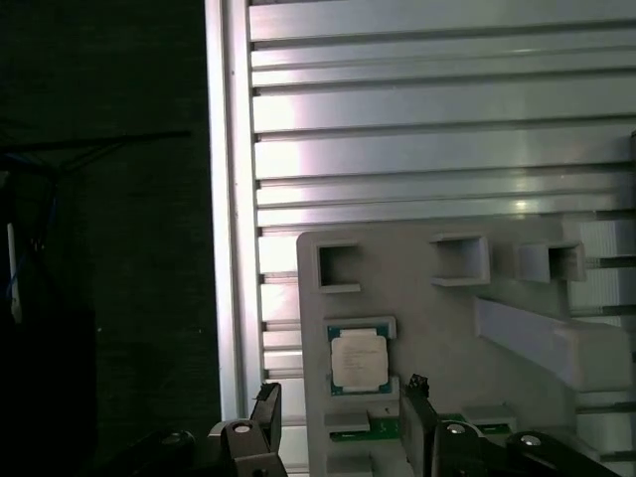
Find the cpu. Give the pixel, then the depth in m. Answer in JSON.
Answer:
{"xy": [358, 360], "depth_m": 0.305}

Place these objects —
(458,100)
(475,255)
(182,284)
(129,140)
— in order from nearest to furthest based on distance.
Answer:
(475,255) < (458,100) < (129,140) < (182,284)

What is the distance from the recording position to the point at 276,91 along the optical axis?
1.106ft

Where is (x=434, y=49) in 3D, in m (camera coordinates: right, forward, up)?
(0.099, 0.329, 0.164)

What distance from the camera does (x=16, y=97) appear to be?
1212mm

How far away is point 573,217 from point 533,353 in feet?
0.501

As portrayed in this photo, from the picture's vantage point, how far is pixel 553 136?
325 mm

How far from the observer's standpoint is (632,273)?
0.321 meters

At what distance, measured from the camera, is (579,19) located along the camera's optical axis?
32.5 cm

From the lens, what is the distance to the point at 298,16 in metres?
0.335

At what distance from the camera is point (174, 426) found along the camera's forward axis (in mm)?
1166

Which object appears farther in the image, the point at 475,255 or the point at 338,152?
the point at 338,152

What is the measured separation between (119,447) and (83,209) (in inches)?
28.68

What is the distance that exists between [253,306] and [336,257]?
0.080 metres

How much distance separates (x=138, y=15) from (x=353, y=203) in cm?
123.6

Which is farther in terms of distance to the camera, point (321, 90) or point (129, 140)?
point (129, 140)

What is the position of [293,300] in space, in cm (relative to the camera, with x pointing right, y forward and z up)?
(-1.9, 33.0, -4.7)

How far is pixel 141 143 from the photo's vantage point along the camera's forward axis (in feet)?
3.902
